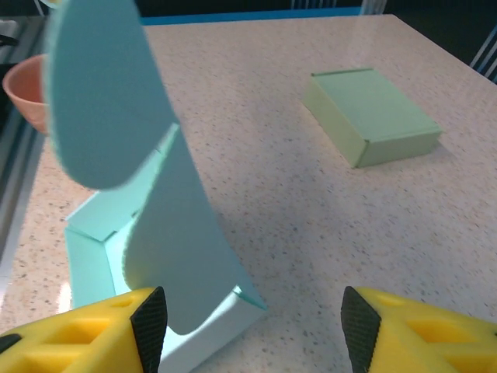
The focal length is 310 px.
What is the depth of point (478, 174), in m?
0.37
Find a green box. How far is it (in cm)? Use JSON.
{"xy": [373, 116], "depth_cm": 36.5}
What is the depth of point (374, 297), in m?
0.08
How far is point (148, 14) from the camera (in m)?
0.65
